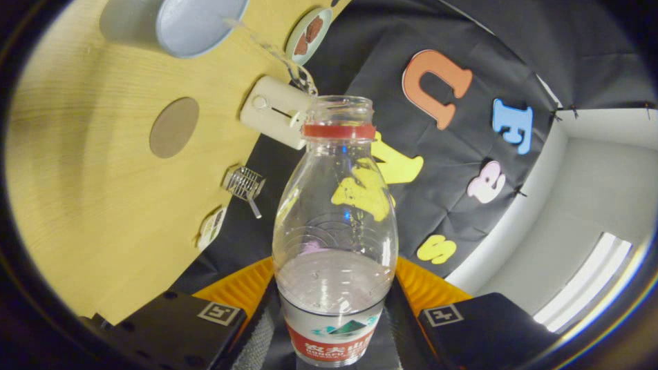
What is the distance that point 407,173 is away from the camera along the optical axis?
902 millimetres

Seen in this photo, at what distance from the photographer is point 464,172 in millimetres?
938

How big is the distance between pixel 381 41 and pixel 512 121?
0.824m

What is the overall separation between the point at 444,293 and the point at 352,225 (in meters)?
0.059

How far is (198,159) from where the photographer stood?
13.84 inches

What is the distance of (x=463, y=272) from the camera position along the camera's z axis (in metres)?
1.379

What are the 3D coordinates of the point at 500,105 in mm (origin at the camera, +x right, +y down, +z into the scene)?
(834, -421, 802)

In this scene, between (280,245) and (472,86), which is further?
(472,86)

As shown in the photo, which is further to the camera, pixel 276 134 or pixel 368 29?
pixel 368 29

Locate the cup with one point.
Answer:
(189, 10)

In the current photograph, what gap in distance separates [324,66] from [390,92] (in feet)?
0.861

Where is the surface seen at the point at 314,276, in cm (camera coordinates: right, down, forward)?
(-0.6, 4.5, 8.9)

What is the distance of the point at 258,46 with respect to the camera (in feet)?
0.981

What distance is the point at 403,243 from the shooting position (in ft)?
3.531

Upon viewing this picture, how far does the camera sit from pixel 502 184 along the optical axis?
39.57 inches

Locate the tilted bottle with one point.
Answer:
(334,221)

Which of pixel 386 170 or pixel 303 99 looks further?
pixel 386 170

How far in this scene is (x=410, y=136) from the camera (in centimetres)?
82.9

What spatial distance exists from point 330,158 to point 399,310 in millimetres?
83
